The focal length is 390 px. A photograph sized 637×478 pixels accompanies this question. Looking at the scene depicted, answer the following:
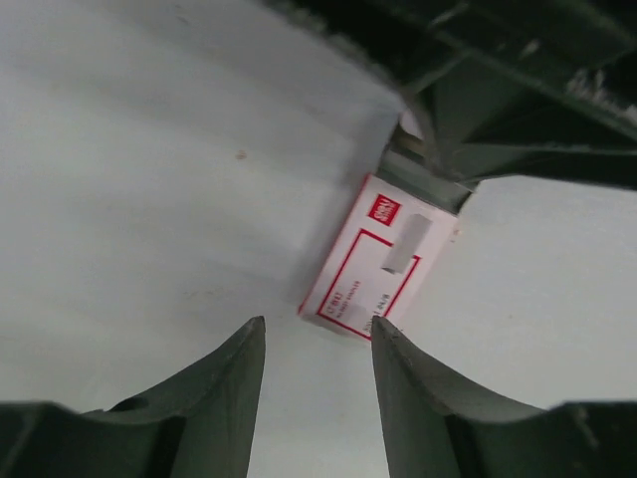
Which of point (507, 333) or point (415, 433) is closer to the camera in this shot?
point (415, 433)

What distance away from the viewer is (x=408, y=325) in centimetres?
10.3

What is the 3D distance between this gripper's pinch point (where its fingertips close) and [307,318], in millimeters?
25

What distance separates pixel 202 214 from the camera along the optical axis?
169 millimetres

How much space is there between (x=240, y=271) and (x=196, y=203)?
0.035 meters

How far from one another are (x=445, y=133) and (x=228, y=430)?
3.50 inches

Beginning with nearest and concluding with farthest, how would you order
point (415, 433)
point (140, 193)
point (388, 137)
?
point (415, 433)
point (388, 137)
point (140, 193)

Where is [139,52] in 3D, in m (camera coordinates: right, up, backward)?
(-0.072, 0.075, -0.152)

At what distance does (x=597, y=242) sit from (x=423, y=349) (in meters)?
0.109

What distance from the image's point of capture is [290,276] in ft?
0.565

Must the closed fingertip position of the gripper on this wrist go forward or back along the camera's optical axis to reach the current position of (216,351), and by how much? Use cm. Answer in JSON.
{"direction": "back", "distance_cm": 6.2}

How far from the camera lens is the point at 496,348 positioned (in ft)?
0.556

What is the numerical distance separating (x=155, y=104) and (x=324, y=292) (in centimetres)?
10.4

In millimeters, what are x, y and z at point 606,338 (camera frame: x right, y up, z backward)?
(120, -40, -162)

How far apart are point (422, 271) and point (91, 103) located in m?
0.153

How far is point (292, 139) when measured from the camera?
0.154 metres

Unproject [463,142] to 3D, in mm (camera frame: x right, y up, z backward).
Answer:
(35, 24, -95)

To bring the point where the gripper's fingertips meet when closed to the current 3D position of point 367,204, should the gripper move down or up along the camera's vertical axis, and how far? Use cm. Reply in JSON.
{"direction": "up", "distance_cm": 3.2}

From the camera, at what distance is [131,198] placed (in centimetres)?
17.1

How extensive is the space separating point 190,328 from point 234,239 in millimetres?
52

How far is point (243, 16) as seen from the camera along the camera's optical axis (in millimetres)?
143

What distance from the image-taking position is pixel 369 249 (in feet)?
0.500

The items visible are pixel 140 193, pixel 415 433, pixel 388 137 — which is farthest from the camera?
pixel 140 193

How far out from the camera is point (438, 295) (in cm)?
16.6

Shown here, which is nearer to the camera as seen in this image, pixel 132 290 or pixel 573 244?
pixel 573 244

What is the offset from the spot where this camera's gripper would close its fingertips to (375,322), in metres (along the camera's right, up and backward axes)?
(0.021, -0.011, 0.009)

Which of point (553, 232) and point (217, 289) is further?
point (217, 289)
